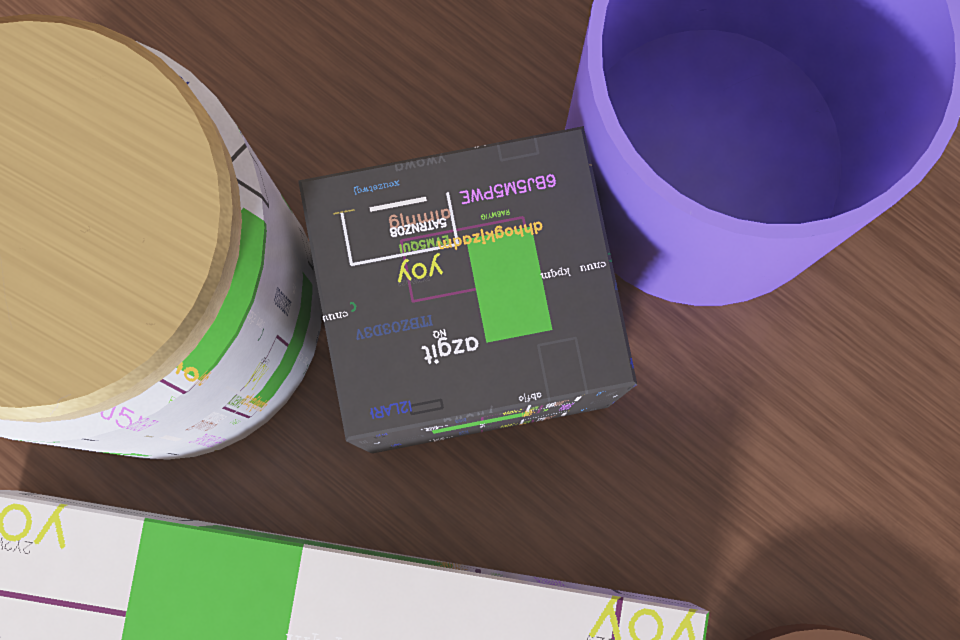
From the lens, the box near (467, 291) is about 336 mm away.
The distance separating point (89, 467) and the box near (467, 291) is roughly 137 mm.
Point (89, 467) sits 413 mm from the camera.
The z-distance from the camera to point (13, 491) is 401 mm.
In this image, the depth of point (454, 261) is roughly 337 mm.
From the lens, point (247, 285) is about 298 mm away.
